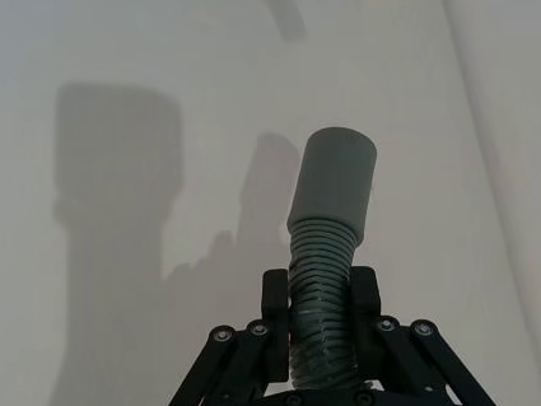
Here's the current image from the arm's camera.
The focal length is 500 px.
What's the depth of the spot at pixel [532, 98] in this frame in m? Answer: 0.355
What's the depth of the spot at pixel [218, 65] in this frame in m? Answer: 0.235
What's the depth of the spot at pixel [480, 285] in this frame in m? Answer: 0.291
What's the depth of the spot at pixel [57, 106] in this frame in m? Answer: 0.195
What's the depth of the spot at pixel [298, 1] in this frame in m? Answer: 0.269
